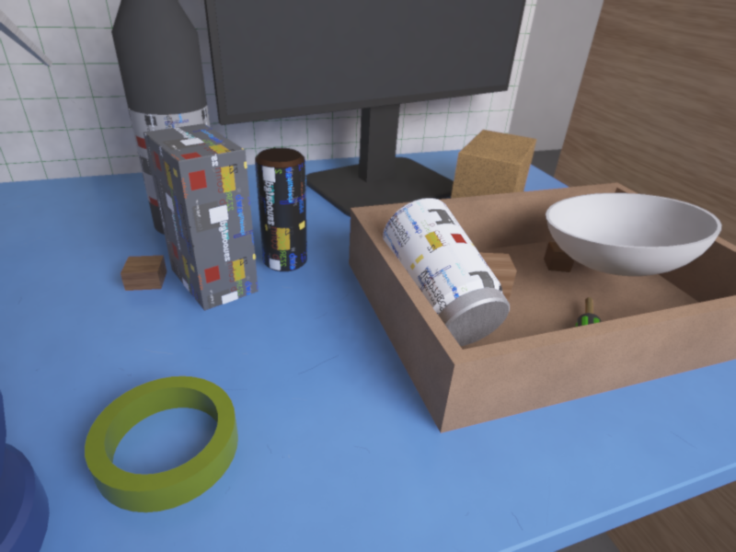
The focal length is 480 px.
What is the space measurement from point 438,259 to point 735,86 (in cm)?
63.6

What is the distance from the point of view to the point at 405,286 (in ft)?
1.366

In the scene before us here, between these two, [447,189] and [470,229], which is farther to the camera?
[447,189]

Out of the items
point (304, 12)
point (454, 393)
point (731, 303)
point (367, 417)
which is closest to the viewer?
point (454, 393)

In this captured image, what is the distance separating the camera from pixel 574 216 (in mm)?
560

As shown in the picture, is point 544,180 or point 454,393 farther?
point 544,180

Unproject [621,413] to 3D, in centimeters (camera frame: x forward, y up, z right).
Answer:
(40.7, -11.7, 21.6)

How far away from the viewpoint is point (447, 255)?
0.417m

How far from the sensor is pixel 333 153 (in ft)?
2.885

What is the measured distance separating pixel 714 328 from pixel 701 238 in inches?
4.06

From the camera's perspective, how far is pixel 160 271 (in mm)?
520

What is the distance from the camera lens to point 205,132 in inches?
18.58

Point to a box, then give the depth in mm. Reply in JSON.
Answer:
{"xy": [204, 212], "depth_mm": 440}

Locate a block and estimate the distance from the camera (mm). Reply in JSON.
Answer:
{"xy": [557, 258], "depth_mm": 578}

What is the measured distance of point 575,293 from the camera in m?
0.549

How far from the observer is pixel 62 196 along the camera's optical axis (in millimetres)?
696

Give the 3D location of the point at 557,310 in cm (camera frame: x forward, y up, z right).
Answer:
(52.0, -3.8, 20.7)

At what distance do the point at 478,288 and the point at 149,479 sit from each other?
279 millimetres

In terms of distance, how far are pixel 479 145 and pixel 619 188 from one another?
0.640 feet
